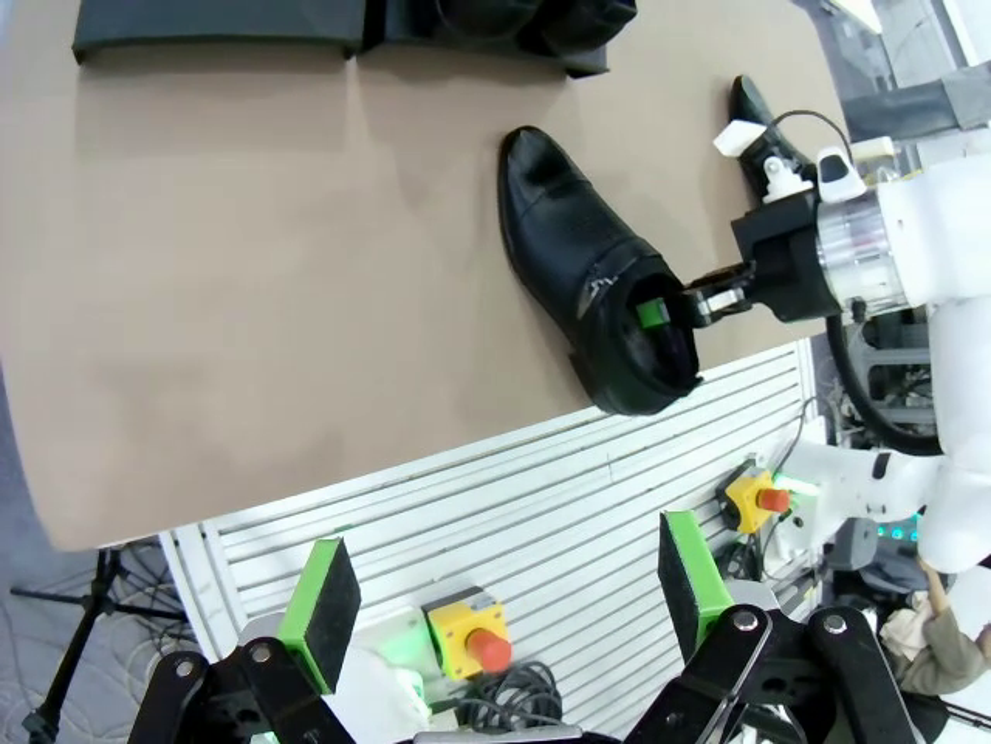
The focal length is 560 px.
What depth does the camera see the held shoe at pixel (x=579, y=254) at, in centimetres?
43.8 centimetres.
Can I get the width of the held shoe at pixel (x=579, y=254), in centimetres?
10.5 centimetres.
